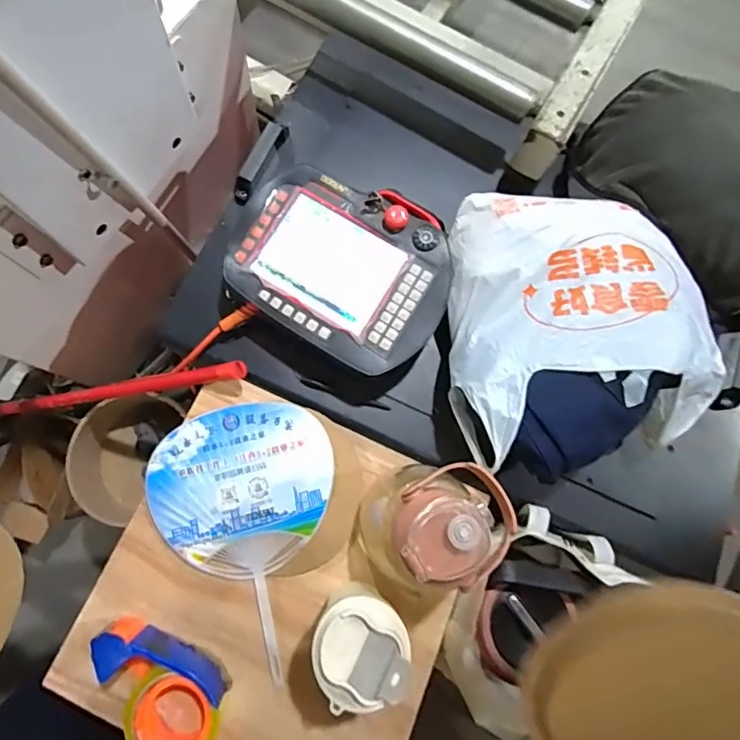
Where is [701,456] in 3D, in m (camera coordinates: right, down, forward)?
(0.436, 0.108, 0.723)

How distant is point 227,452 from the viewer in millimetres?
651

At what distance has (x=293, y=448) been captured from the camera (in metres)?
0.660

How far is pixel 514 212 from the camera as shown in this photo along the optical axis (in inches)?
24.38

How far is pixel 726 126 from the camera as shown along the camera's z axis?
1.968 feet

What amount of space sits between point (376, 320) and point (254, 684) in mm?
441

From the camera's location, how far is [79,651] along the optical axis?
616 mm

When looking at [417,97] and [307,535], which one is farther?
[417,97]

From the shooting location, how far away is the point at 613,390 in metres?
0.562

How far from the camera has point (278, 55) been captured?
1.513 m

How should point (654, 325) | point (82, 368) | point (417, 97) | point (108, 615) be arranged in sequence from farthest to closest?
point (82, 368)
point (417, 97)
point (108, 615)
point (654, 325)

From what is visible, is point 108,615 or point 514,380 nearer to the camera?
point 514,380

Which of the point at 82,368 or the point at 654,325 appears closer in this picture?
the point at 654,325

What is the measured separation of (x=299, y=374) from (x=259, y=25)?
1.351 metres

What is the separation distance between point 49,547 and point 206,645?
0.733 metres

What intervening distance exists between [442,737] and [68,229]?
123.6 centimetres

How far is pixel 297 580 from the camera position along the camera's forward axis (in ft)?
2.105

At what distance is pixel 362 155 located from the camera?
768 mm

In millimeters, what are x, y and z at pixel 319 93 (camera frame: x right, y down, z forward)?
(-80, -433, 737)

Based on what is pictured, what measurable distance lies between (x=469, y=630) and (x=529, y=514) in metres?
0.149

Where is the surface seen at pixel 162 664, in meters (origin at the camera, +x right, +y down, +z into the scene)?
(-0.223, 0.308, 0.573)

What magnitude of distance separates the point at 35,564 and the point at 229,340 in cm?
84.0

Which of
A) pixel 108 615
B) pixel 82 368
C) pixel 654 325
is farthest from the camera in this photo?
pixel 82 368
